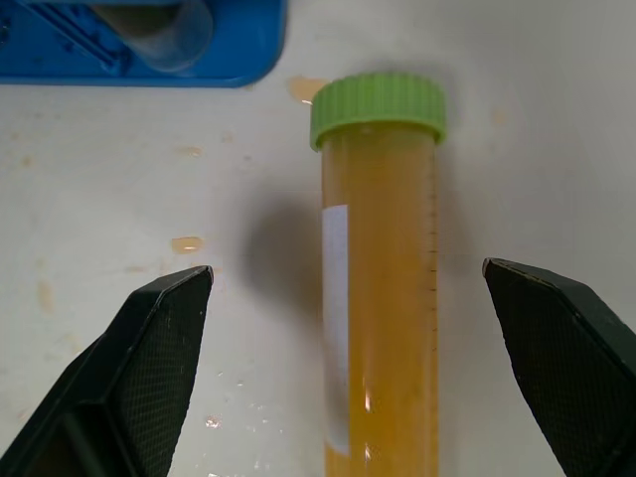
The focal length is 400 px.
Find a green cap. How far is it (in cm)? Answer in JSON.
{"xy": [409, 98], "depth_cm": 9.5}
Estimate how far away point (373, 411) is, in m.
0.094
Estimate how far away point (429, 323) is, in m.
0.098
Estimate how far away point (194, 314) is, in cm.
8.8
